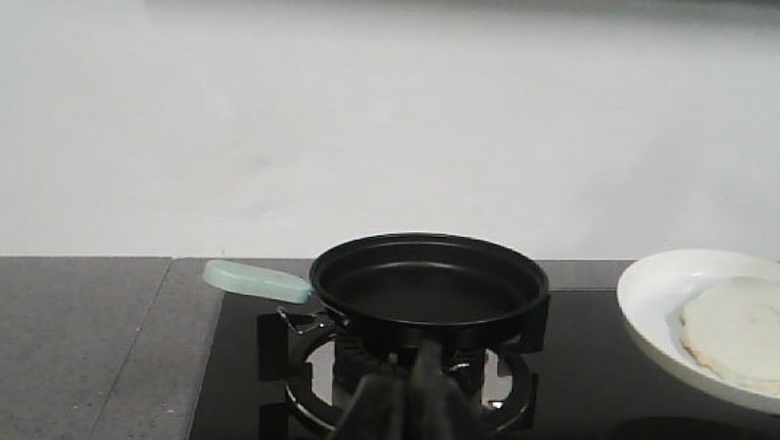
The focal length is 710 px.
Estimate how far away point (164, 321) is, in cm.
60.5
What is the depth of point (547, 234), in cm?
79.9
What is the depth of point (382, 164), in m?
0.74
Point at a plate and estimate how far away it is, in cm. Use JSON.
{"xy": [657, 283], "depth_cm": 53.0}
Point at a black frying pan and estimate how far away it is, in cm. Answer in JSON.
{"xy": [396, 289], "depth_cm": 54.0}
